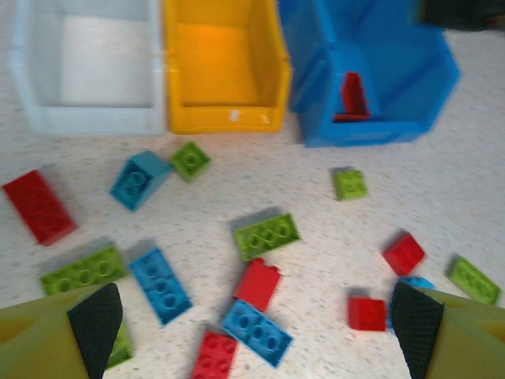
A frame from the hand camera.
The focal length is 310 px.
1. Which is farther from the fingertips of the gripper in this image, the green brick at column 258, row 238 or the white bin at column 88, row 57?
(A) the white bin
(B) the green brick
A
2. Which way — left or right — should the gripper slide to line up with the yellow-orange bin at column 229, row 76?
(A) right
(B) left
B
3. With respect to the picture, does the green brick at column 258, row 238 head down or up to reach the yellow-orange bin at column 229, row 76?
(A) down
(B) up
B
